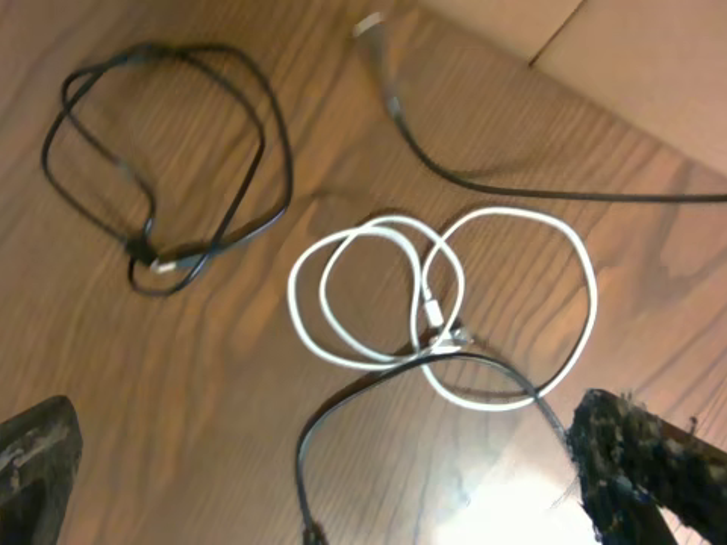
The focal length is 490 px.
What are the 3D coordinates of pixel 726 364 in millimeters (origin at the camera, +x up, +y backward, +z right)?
(-61, -349, 240)

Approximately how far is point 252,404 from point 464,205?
20.1cm

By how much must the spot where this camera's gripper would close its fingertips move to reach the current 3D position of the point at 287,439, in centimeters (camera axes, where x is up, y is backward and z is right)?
(-8.1, -24.2, -4.4)

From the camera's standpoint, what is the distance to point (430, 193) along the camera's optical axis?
0.344 metres

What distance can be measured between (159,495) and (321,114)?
29.1 cm

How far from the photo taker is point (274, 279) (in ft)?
1.112

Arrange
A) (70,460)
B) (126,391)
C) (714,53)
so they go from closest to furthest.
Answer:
(70,460) → (714,53) → (126,391)

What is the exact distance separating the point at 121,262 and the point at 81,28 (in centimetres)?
17.6

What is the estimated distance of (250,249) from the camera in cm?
33.9

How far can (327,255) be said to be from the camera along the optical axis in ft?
1.118

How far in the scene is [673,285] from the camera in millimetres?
349

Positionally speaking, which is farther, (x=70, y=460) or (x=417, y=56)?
(x=417, y=56)

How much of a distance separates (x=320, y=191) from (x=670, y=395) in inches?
10.73

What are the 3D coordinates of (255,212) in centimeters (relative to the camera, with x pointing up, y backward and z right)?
(4.2, -34.0, -7.6)

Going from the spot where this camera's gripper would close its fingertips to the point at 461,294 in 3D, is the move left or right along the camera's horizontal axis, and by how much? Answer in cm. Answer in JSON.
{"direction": "right", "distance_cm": 7.5}

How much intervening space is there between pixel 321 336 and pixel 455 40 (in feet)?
0.743

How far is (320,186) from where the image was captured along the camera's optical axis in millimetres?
342

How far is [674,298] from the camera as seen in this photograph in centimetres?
34.9

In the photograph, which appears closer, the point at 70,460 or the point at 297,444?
the point at 70,460

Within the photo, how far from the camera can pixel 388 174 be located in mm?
344

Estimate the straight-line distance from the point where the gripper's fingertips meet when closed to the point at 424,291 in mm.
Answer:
252

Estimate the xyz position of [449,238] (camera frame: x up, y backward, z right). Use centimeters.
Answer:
(2.3, -34.4, 5.8)

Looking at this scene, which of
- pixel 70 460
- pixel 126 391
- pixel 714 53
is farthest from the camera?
pixel 126 391

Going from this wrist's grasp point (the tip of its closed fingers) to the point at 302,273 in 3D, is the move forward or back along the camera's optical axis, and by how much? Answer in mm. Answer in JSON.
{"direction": "forward", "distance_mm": 245}

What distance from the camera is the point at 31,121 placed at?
33.5 cm

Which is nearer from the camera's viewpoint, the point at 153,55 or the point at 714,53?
the point at 714,53

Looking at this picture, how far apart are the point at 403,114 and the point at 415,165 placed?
1.46 inches
